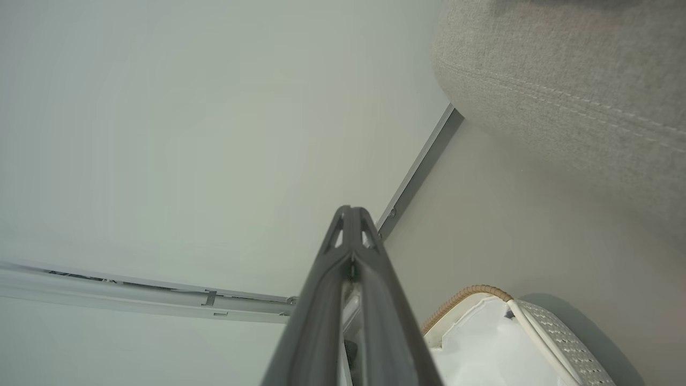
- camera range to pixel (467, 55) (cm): 25.0
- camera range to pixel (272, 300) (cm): 88.2
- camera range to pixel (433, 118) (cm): 64.9
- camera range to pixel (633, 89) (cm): 12.5
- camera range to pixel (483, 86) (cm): 24.0
